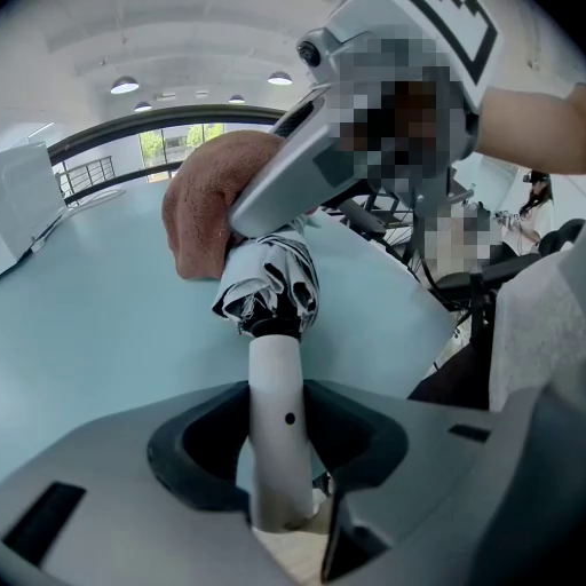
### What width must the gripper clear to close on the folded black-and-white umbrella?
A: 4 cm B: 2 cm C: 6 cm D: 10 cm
C

